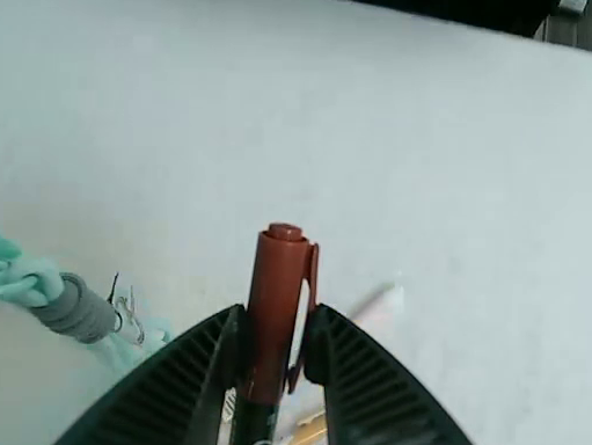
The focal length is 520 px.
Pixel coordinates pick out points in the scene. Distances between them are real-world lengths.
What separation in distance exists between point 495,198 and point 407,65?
124 millimetres

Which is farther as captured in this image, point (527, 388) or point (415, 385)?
point (527, 388)

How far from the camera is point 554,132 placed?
38.9 centimetres

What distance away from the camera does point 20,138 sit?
1.257 feet

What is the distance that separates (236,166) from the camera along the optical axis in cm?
37.7

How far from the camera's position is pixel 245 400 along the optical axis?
0.13m

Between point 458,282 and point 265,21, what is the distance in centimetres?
25.0

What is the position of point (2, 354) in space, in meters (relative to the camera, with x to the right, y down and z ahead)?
(-0.184, 0.082, 0.325)

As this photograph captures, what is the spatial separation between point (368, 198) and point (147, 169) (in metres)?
0.16

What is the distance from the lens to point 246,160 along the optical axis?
37.9cm

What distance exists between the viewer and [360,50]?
0.41m

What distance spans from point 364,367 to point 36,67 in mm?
395

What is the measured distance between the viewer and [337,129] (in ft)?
1.27

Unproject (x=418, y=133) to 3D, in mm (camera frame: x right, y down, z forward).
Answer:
(90, -65, 388)

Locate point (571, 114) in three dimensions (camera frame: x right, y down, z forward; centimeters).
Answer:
(20.6, -8.1, 39.5)

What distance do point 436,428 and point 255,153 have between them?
0.31 metres

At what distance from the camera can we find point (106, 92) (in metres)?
0.40

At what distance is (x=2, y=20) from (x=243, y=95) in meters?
0.20

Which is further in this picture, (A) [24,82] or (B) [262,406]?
(A) [24,82]

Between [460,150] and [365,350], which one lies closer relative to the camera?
[365,350]

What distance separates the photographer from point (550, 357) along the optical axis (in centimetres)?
33.3
